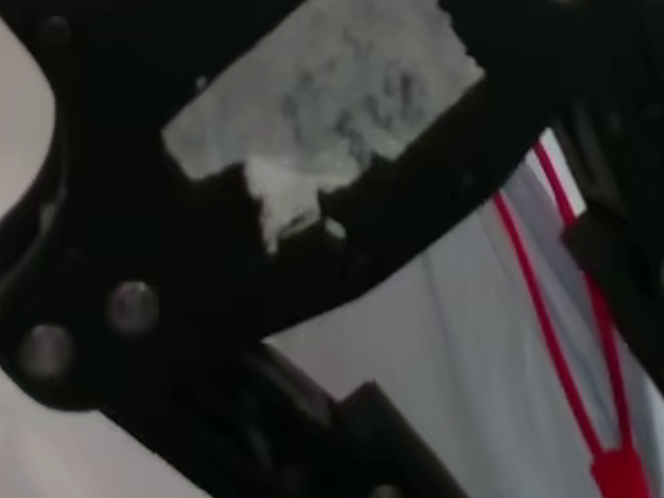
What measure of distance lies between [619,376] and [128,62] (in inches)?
9.63

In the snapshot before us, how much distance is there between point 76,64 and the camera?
0.403 ft

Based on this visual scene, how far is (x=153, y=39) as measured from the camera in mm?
123

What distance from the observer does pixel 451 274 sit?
1.143 feet

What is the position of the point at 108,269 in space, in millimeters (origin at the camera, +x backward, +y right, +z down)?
(-132, -21, 2)

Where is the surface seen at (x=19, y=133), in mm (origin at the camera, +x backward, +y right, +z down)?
(-314, -71, -26)

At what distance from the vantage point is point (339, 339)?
323 millimetres

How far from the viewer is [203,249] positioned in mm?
133

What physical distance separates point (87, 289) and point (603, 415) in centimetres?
23.3

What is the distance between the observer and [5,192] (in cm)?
30.5

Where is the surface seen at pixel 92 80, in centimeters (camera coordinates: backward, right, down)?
(-12.4, -2.1, -1.5)

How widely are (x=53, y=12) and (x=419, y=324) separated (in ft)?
0.734

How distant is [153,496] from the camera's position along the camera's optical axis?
0.928ft

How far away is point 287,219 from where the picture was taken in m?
0.133

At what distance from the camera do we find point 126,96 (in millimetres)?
125
